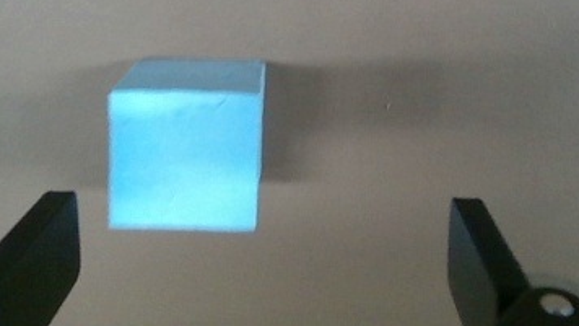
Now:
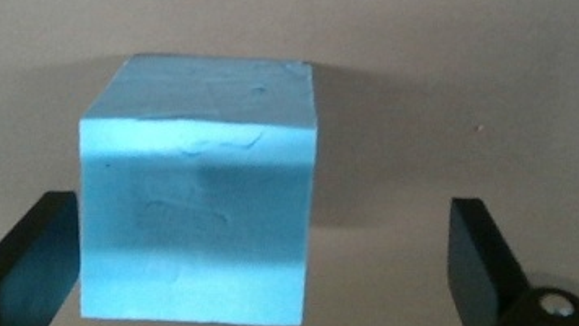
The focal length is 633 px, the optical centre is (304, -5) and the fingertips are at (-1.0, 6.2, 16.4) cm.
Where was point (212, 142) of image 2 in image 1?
[196, 104]
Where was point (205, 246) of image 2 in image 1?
[192, 173]
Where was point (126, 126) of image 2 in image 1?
[140, 95]
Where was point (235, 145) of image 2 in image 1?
[211, 106]
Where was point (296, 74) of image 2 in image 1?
[254, 67]
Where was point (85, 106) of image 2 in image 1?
[107, 90]
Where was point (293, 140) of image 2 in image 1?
[247, 101]
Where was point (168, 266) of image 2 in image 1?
[167, 188]
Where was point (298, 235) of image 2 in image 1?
[251, 165]
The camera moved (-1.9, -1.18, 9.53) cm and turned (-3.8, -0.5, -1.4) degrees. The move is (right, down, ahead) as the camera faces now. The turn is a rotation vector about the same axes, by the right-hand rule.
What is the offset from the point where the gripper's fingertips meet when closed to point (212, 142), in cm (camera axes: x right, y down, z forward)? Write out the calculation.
Same point in image 1: (196, 104)
Lens distortion: small
Without the rotation = (196, 104) rotated by (3.8, 0.5, 1.4) degrees = (201, 59)
Disparity in y = 59 - 142 = -83 px
Pixels from centre = 59 - (-5) = 64 px
Depth = (focal length · move down - pixels from centre · move ahead) / disparity = (633 · (-1.18) - 64 · 9.53) / (-83) = (-746.94 - 609.92) / (-83) = -1356.86 / (-83) = 16.3 cm
Right of the camera = (x - centre x) · depth / focal length = (212 - 304) · 16.3 / 633 = -2.4 cm
Down from the camera = (y - centre y) · depth / focal length = (142 - (-5)) · 16.3 / 633 = 3.8 cm
Offset = (right, down, depth) - fingertips = (-2.4, 3.8, 16.3) - (-1.0, 6.2, 16.4) = (-1.4, -2.4, -0.1) cm
Between the fingers? no
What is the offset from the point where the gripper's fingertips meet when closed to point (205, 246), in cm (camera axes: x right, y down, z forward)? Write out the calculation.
Same point in image 1: (192, 173)
Lens distortion: small
Without the rotation = (192, 173) rotated by (3.8, 0.5, 1.4) degrees = (196, 126)
Disparity in y = 126 - 246 = -120 px
Pixels from centre = 126 - (-5) = 131 px
Depth = (focal length · move down - pixels from centre · move ahead) / disparity = (633 · (-1.18) - 131 · 9.53) / (-120) = (-746.94 - 1248.43) / (-120) = -1995.37 / (-120) = 16.6 cm
Right of the camera = (x - centre x) · depth / focal length = (205 - 304) · 16.6 / 633 = -2.6 cm
Down from the camera = (y - centre y) · depth / focal length = (246 - (-5)) · 16.6 / 633 = 6.6 cm
Offset = (right, down, depth) - fingertips = (-2.6, 6.6, 16.6) - (-1.0, 6.2, 16.4) = (-1.6, 0.4, 0.2) cm
Between the fingers? yes
